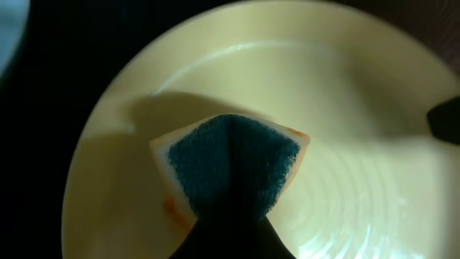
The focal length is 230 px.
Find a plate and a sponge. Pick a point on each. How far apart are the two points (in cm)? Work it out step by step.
Plate: at (302, 64), depth: about 11.5 cm
Sponge: at (228, 158), depth: about 7.7 cm
Gap in the image plane: about 5.5 cm
Depth gap = 11.5 - 7.7 = 3.8 cm
Total distance = sqrt(gap in the image plane^2 + depth gap^2) = sqrt(5.5^2 + 3.8^2) = 6.7 cm
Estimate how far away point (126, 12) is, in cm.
14.8
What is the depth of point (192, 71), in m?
0.111
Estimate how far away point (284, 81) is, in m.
0.115
